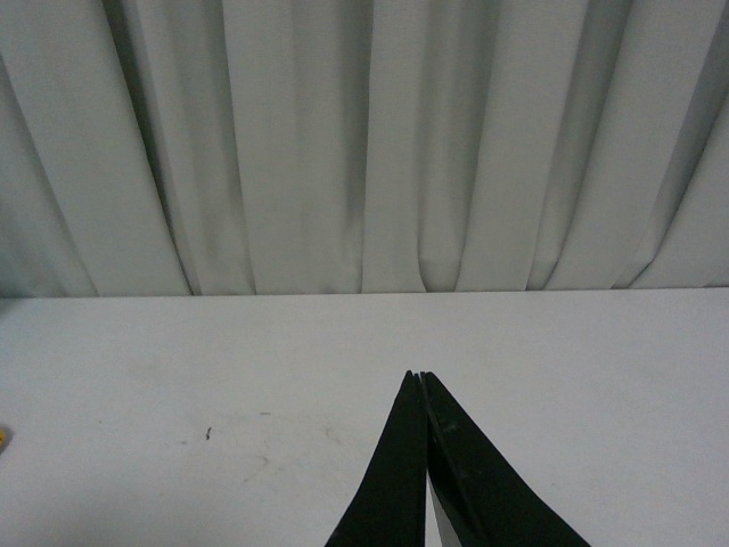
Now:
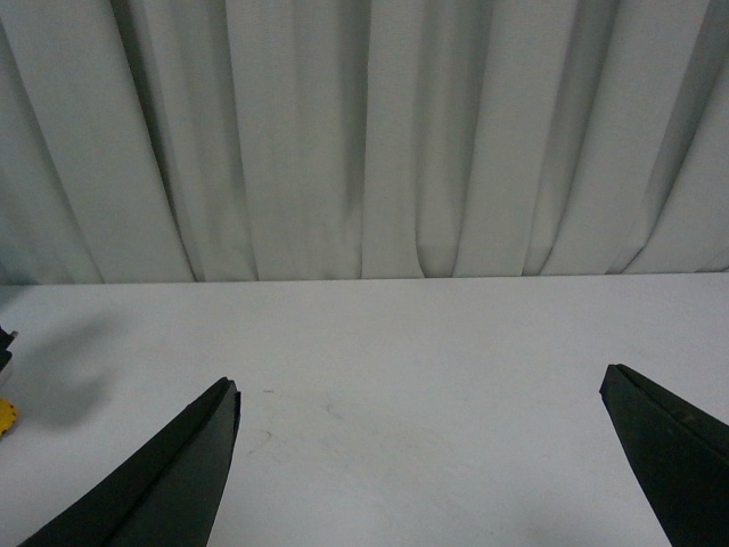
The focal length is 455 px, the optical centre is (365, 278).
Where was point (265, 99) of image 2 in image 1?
[264, 110]
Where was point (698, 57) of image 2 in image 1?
[710, 69]
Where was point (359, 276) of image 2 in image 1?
[359, 290]
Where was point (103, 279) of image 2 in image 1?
[97, 292]
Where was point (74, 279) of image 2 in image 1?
[67, 292]
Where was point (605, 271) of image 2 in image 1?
[611, 286]
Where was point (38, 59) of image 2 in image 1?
[29, 69]
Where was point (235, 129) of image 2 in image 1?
[232, 140]
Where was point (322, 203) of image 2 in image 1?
[322, 216]
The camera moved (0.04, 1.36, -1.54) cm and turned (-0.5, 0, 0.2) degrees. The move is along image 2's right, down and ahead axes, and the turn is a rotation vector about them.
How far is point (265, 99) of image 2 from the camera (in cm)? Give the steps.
Match in image 1: (264, 110)
Lens distortion: small
With the camera's turn undone = (264, 110) rotated by (0.5, 0, -0.2) degrees = (263, 106)
Shift in y = 106 − 99 = 7 px, too small to triangulate
Estimated depth ≈ 48.2 cm
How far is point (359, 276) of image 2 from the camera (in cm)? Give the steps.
Match in image 1: (359, 290)
Lens distortion: small
With the camera's turn undone = (359, 290) rotated by (0.5, 0, -0.2) degrees = (359, 286)
Shift in y = 286 − 276 = 10 px
Pixels from centre = 286 − 278 = 8 px
Depth = (focal length × move down − pixels from centre × move ahead) / shift = (455 × 1.36 − 8 × (-1.54)) / 10 = (618.8 − (-12.32)) / 10 = 631.12 / 10 = 63.1 cm
